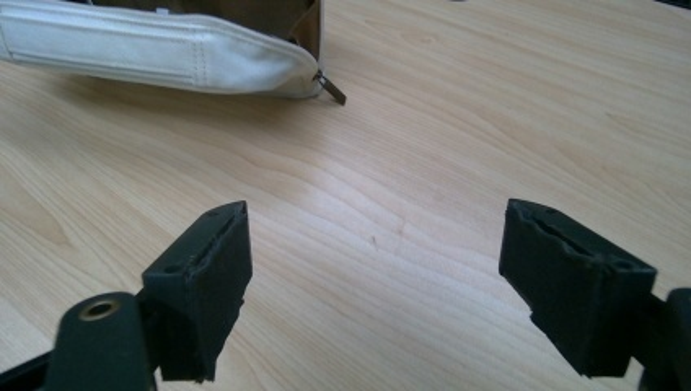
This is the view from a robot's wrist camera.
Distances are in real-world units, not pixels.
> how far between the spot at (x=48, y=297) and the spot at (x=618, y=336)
254 mm
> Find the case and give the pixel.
(x=154, y=52)
